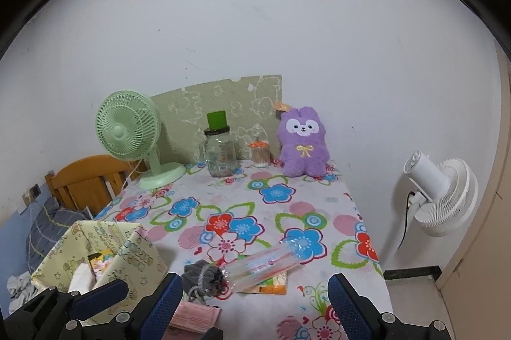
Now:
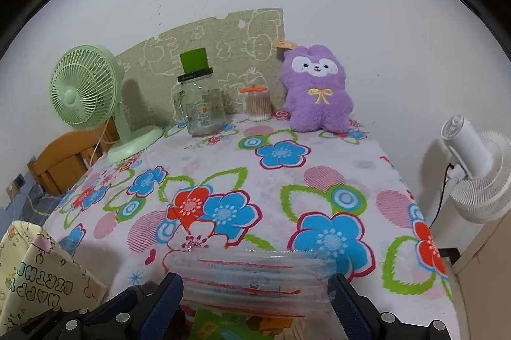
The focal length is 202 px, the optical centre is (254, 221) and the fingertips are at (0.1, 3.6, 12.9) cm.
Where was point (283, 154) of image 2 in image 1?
[277, 194]
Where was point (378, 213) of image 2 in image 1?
[333, 228]
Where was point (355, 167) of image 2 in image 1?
[324, 201]
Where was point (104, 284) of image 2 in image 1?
[166, 265]
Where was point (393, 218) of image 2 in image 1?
[342, 230]
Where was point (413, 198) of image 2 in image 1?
[362, 219]
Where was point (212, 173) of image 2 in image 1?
[232, 205]
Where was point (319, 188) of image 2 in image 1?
[298, 215]
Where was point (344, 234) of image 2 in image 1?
[310, 238]
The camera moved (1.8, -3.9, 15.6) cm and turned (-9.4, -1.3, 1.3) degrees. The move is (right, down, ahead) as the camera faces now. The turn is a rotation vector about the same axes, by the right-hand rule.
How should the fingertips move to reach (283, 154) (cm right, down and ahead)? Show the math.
Match in image 1: (277, 194)
Lens distortion: small
Corrected for the turn = (277, 194) rotated by (9.4, 1.3, -1.3) degrees = (282, 158)
Shift in y = 158 − 154 = 4 px, too small to triangulate
Depth by eye ≈ 28.7 cm
Right of the camera ≈ 4.2 cm
Down from the camera ≈ -9.9 cm
Offset = (right, down, depth) − fingertips = (4.2, -9.9, 28.7) − (0.1, 3.6, 12.9) = (4.1, -13.5, 15.8) cm
Is that point where the fingertips would close? no
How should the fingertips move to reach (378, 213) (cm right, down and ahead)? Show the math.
Match in image 1: (333, 228)
Lens distortion: too large to triangulate
Depth by eye ≈ 18.8 cm
Right of the camera ≈ 13.4 cm
Down from the camera ≈ -0.8 cm
Offset = (right, down, depth) − fingertips = (13.4, -0.8, 18.8) − (0.1, 3.6, 12.9) = (13.3, -4.4, 5.9) cm
Is that point where the fingertips would close? no
